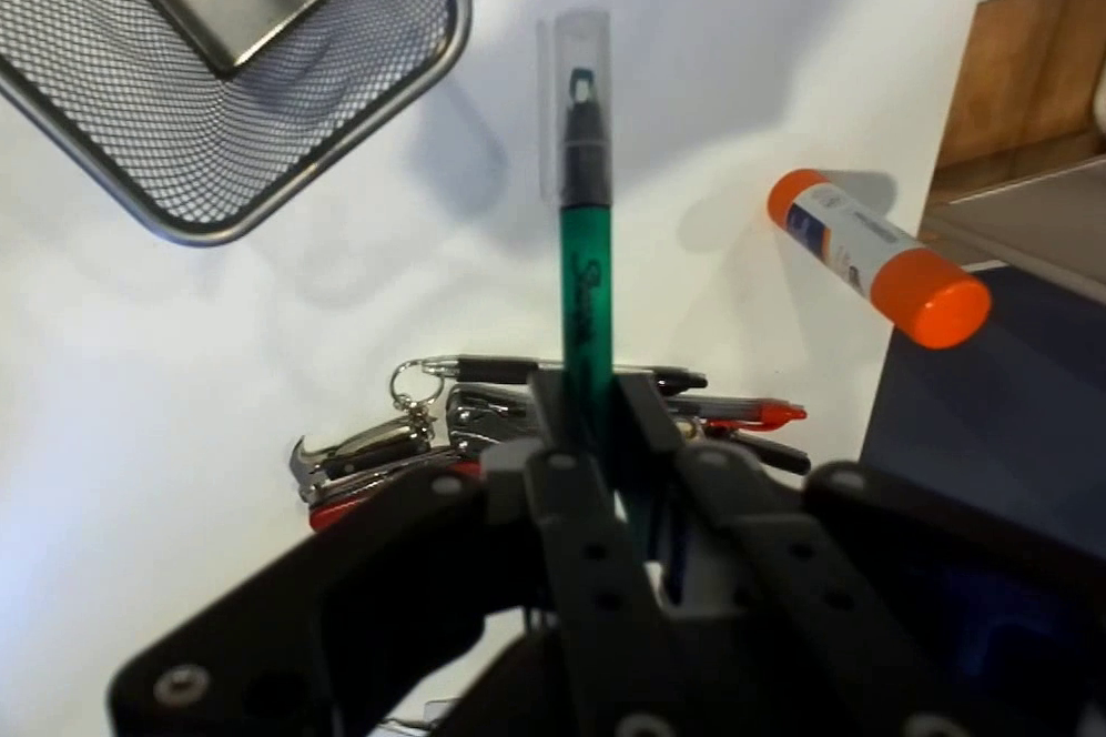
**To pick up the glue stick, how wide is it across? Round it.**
approx. 1 in

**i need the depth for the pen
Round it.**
approx. 6 in

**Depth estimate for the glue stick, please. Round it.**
approx. 11 in

